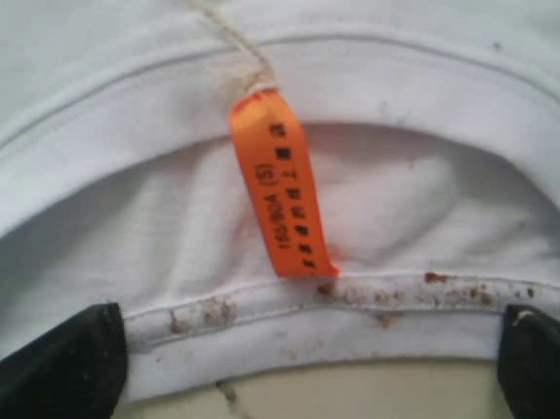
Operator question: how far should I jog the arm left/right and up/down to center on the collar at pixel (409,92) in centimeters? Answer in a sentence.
2.1 centimetres to the right and 5.9 centimetres up should do it.
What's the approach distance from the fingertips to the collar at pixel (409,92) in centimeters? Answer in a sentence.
It's 1.0 centimetres.
